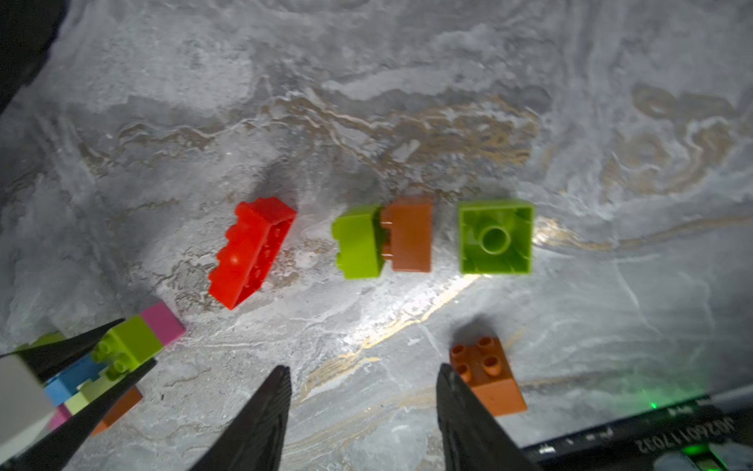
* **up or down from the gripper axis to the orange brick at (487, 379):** Down
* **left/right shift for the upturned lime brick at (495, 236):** Right 2.5 in
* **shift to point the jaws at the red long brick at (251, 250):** Left 2.5 in / up 0.6 in
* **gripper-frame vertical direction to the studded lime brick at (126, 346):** Down
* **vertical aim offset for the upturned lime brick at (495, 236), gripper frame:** Up 1.1 in
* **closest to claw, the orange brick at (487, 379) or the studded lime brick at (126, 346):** The orange brick
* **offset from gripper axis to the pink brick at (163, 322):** Left 6.4 in / down 2.7 in
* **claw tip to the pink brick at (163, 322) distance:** 7.8 in
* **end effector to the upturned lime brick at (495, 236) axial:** 2.1 in
